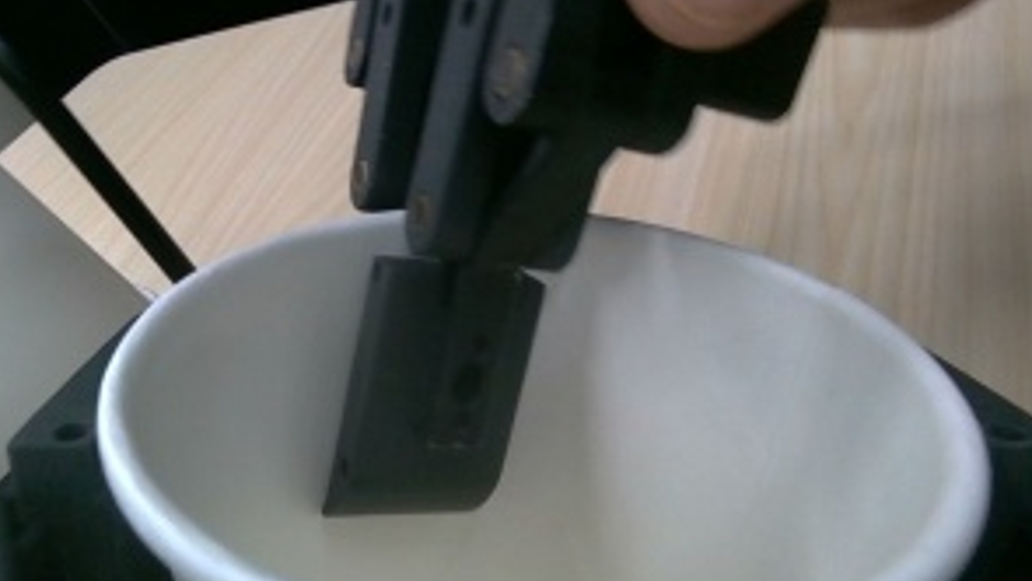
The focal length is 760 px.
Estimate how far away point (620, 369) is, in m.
0.100
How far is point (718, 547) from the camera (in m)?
0.089
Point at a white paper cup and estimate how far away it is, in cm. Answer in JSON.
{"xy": [729, 523], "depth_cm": 8.9}
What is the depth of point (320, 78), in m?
0.404
